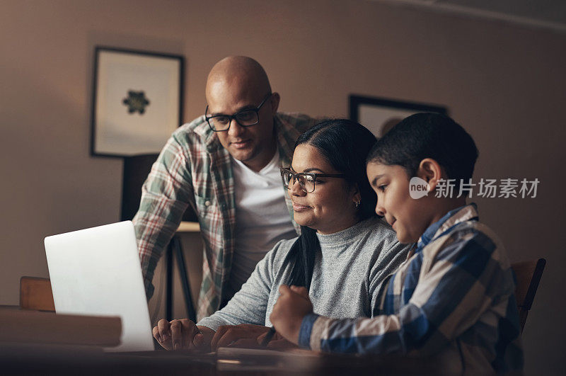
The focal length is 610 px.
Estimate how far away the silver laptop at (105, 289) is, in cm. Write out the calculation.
Edge pixels: (92, 227), (113, 351)
Physical size ≈ 21.2 cm
Size in pixels = √((113 - 92)² + (351 - 227)²) = 126 px
Depth = focal length × physical size / size in pixels = 610 × 21.2 / 126 = 102.6 cm
